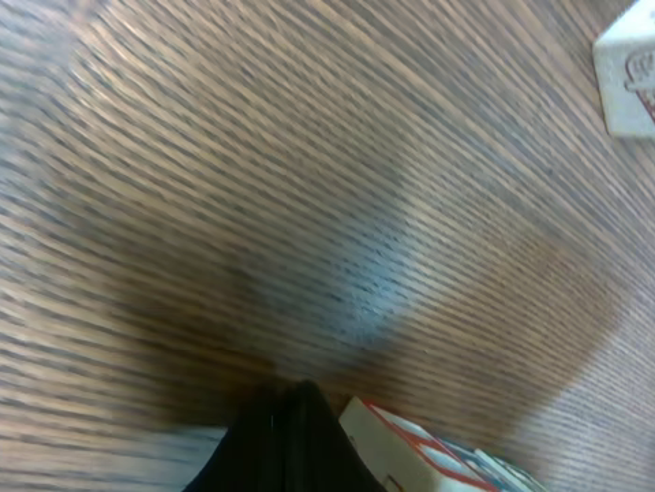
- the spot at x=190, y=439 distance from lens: 3.5 inches
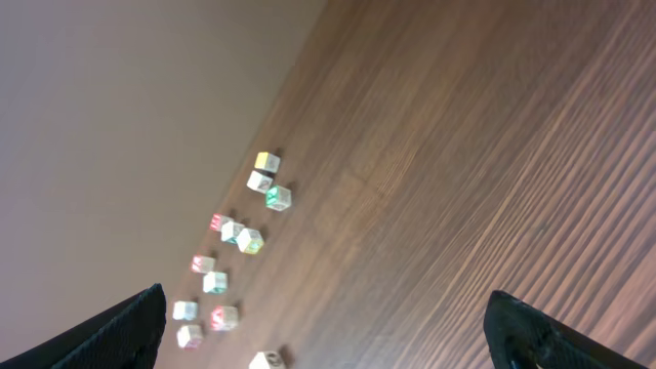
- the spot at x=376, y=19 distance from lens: 21.5 inches
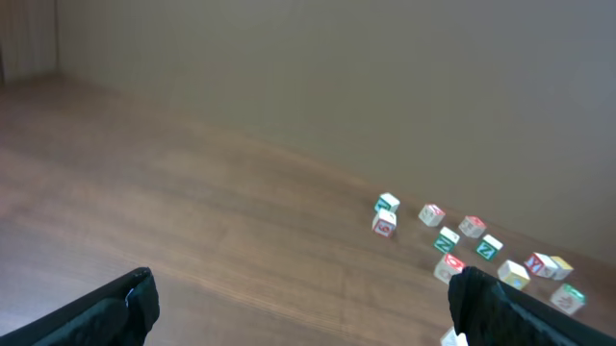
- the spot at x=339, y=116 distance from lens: 24.1 inches
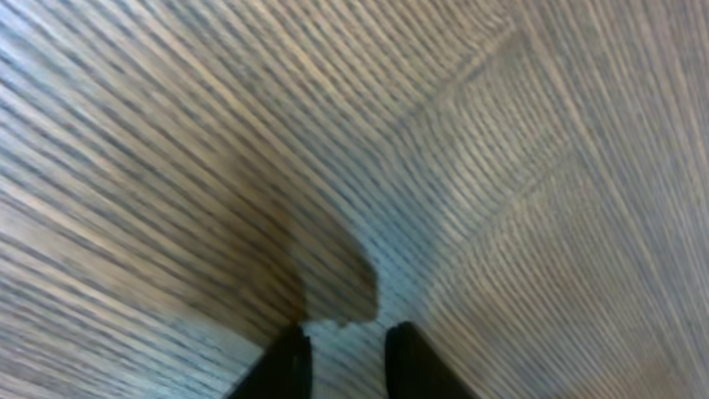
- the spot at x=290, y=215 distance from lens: 3.4 inches
